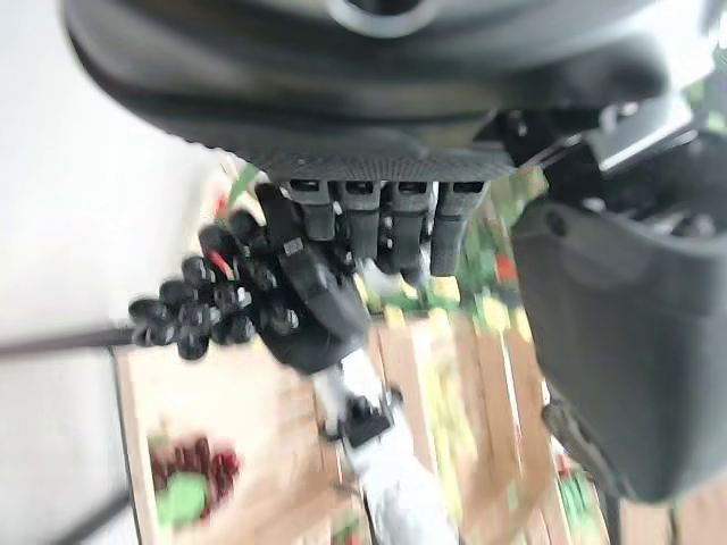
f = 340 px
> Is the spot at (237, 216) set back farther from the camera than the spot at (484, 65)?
yes
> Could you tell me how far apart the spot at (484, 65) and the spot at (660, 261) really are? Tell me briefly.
The spot at (660, 261) lies at a distance from the spot at (484, 65) of about 2.5 in.
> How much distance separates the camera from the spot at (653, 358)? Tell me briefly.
Seen from the camera, the spot at (653, 358) lies at a depth of 3.7 in.
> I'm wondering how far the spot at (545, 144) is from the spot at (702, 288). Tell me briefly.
The distance from the spot at (702, 288) to the spot at (545, 144) is 2.0 in.
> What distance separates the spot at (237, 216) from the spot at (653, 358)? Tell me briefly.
Measured in 3D, the distance from the spot at (237, 216) to the spot at (653, 358) is 8.2 in.
